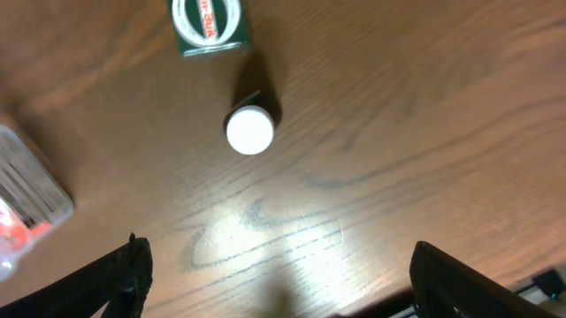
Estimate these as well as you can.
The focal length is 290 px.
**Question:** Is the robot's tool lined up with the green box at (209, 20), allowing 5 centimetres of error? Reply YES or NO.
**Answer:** NO

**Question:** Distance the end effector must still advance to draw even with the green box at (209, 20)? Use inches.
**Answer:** about 7.7 inches

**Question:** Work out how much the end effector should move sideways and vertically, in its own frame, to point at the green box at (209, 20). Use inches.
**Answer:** 2.4 inches left, then 3.0 inches up

